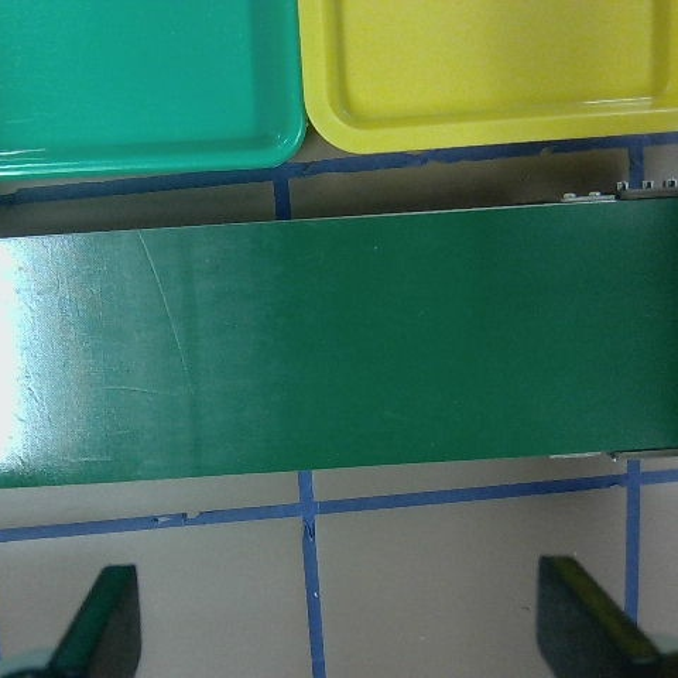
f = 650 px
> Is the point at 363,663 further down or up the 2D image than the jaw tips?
Down
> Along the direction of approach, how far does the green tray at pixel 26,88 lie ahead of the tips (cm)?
Roughly 28.0 centimeters
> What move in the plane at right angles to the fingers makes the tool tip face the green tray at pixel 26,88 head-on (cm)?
18.0 centimeters left, 19.5 centimeters up
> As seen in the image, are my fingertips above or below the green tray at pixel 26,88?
Below
